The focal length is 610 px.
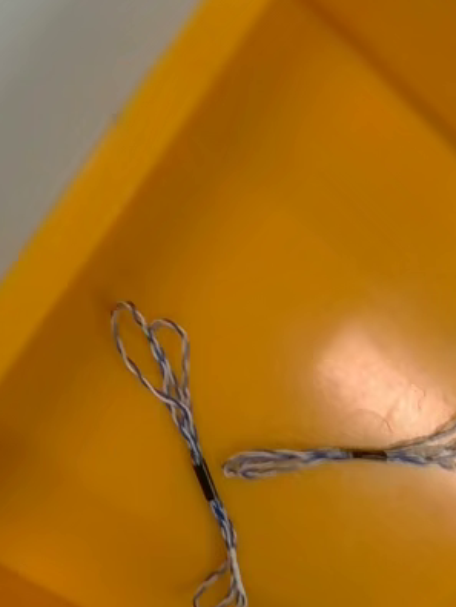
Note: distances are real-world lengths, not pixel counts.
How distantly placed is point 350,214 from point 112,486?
0.157 meters

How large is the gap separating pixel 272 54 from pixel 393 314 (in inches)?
4.84

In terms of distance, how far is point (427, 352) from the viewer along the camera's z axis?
289mm

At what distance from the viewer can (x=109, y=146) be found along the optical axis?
18.0 centimetres

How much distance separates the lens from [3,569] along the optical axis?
0.243m

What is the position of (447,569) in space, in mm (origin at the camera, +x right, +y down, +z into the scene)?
(112, 135, 305)

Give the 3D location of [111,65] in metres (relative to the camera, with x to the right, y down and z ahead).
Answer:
(-0.046, -0.092, 0.242)

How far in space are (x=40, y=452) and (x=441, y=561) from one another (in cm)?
20.7

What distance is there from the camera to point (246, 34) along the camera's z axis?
18.9cm

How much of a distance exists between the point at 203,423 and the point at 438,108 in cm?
16.8

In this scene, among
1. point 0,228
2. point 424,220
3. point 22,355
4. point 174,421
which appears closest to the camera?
point 22,355

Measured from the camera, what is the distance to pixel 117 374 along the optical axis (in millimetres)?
249

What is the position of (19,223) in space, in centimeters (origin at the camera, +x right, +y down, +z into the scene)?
(-8.2, -3.1, 23.6)

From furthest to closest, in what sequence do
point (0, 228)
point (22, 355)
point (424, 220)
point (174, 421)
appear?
point (424, 220) → point (174, 421) → point (0, 228) → point (22, 355)

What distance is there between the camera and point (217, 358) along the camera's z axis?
261 mm

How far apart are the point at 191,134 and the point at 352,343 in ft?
0.376

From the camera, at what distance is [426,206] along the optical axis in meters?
0.283

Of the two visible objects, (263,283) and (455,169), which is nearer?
(263,283)

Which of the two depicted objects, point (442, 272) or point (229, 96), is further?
point (442, 272)

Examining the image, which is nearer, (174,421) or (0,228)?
(0,228)

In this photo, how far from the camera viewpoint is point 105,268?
0.244 m

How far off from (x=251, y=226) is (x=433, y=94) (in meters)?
0.094

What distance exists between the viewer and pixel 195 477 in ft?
0.863
